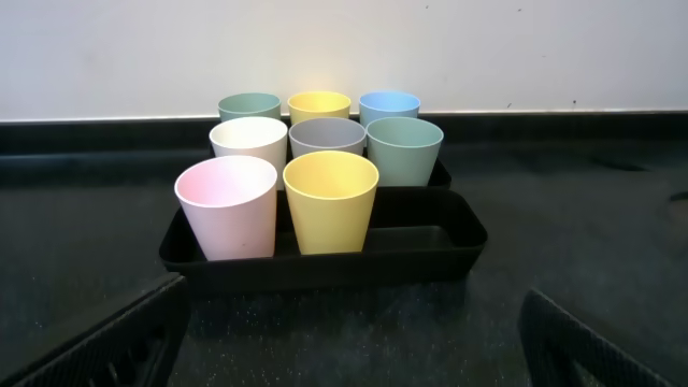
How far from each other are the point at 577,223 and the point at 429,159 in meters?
0.186

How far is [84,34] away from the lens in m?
0.433

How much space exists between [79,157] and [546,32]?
26.80 inches

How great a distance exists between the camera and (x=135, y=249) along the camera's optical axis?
0.333 metres

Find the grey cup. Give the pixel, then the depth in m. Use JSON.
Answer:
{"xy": [327, 135], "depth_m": 0.386}

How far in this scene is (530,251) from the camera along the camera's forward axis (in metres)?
0.335

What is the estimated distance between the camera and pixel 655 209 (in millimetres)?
406

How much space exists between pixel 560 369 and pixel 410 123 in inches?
13.34

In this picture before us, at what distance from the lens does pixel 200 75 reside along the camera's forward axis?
1.520 ft

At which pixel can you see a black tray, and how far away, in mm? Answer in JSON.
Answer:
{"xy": [409, 267], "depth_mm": 286}

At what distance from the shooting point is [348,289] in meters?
0.294

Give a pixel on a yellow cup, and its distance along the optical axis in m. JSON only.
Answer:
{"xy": [329, 204], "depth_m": 0.252}

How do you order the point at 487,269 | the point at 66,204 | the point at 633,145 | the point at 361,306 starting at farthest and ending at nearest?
the point at 633,145, the point at 66,204, the point at 487,269, the point at 361,306

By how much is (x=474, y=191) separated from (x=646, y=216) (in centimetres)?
18.6

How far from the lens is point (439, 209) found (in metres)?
0.350

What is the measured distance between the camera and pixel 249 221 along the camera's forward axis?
26.0 centimetres

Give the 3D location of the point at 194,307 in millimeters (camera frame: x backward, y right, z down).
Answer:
(-276, -113, 90)

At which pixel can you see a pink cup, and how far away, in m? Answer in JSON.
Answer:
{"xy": [229, 210], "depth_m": 0.244}

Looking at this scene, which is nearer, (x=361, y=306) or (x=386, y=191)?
(x=361, y=306)

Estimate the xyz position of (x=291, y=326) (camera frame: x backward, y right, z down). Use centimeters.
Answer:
(-26.2, -3.4, 9.9)

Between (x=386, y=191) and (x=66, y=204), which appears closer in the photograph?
(x=386, y=191)
